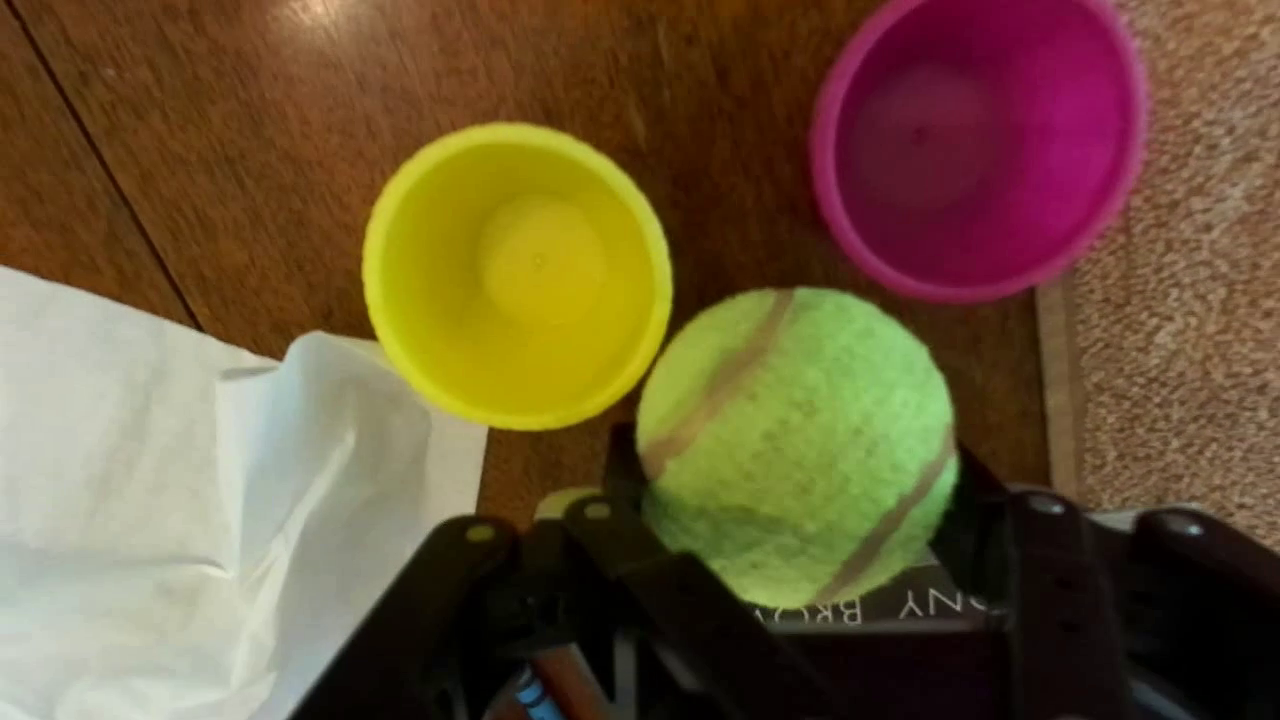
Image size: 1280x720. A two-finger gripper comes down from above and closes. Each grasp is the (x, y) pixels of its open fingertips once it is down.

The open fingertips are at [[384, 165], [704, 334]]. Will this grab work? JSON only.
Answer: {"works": true}

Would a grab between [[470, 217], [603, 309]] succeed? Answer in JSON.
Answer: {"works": false, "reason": "too_narrow"}

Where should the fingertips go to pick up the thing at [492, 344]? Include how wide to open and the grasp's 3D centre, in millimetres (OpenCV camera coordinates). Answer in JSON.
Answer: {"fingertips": [[375, 150], [685, 367]], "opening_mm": 83, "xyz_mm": [-24, -23, 165]}

